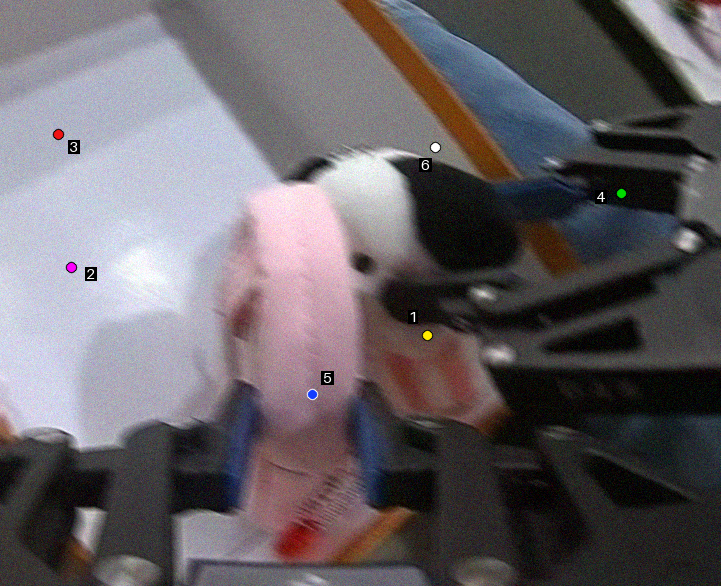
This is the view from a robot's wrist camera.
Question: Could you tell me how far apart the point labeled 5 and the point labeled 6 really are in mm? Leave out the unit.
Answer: 172

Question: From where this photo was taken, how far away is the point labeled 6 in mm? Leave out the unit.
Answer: 273

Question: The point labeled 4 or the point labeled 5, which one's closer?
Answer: point labeled 5

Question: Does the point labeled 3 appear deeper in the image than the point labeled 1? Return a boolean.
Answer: true

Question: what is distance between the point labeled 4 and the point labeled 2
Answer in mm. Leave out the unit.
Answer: 241

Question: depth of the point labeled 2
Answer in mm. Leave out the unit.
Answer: 267

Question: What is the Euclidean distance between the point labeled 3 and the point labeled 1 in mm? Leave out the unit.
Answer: 219

